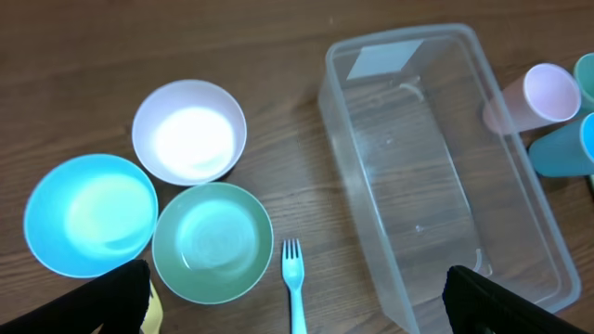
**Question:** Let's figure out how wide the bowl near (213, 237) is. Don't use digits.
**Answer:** Twelve centimetres.

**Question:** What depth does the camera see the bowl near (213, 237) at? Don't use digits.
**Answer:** Thirty-five centimetres.

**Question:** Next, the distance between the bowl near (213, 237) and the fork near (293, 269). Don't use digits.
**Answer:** Ten centimetres.

